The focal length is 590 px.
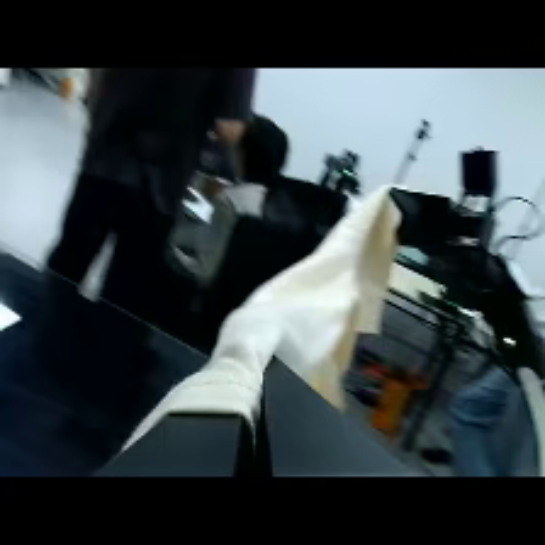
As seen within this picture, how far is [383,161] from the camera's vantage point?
2.851 m

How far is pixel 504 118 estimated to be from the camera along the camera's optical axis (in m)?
2.681

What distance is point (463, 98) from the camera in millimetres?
2709

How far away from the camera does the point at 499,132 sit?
106.17 inches

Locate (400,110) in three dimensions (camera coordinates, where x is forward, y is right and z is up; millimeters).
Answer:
(2784, 699, 815)

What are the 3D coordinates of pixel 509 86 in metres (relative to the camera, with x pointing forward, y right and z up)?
(2.654, 1.163, 0.887)

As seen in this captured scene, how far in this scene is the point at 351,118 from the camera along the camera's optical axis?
284.2 cm

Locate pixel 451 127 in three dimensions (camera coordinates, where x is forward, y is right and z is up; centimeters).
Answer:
(274.5, 92.9, 72.4)

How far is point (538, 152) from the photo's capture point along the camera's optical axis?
2668 mm

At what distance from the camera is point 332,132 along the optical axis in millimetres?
2879

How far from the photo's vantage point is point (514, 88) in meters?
2.650

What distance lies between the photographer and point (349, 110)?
283.7 centimetres
